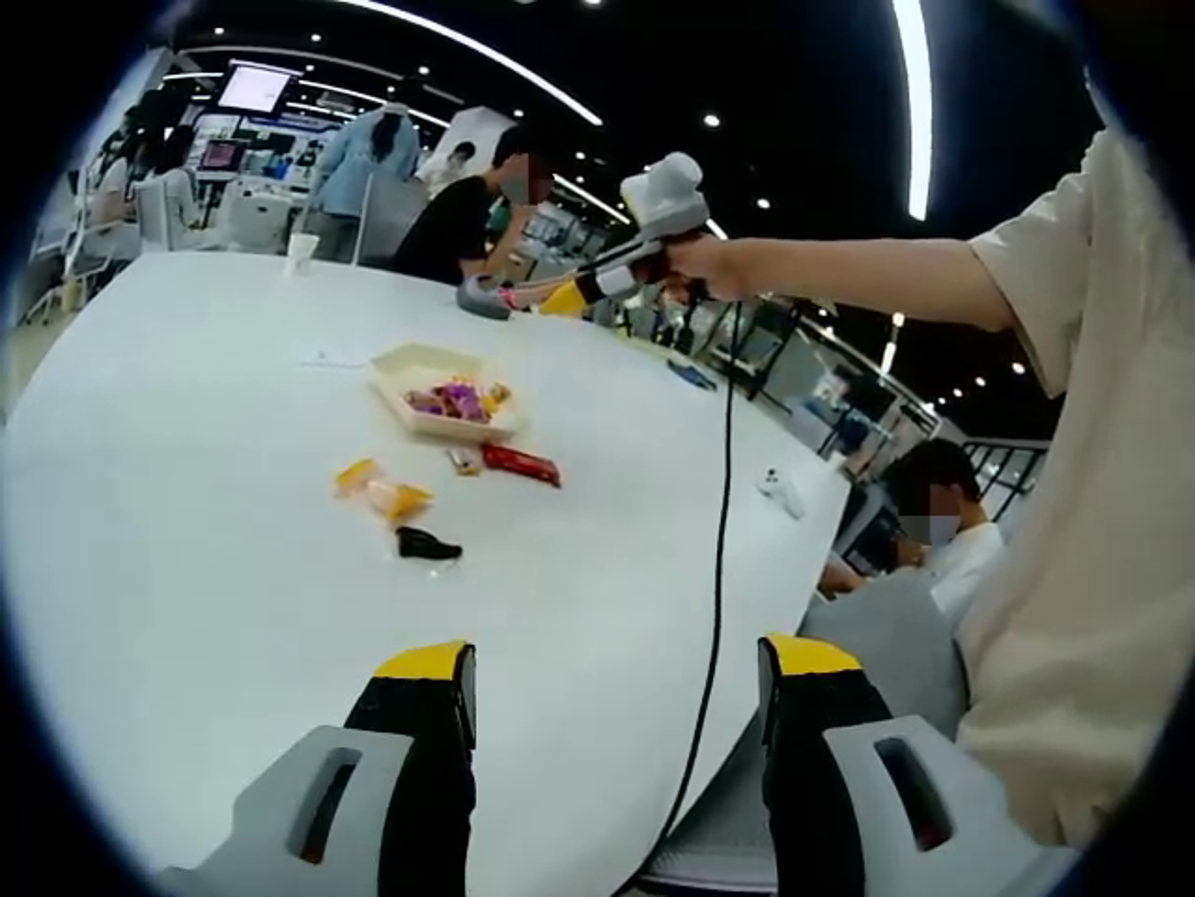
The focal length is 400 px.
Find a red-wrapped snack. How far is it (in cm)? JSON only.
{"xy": [505, 458], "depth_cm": 41.2}
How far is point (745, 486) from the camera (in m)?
0.769
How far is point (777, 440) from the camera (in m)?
1.443
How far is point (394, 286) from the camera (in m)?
0.778
